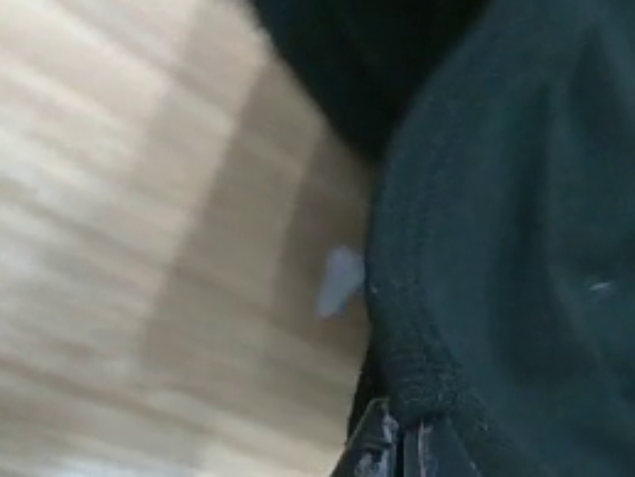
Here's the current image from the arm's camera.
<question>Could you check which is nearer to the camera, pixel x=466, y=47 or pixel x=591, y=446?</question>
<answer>pixel x=466, y=47</answer>
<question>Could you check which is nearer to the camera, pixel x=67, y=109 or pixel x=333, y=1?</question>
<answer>pixel x=67, y=109</answer>
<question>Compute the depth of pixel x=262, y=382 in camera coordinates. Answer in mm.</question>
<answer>186 mm</answer>
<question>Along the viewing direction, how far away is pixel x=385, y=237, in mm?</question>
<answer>173 mm</answer>
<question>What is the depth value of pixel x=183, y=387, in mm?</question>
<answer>176 mm</answer>
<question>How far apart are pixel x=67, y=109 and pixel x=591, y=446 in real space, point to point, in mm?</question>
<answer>144 mm</answer>
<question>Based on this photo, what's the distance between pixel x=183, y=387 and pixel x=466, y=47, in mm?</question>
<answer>87 mm</answer>
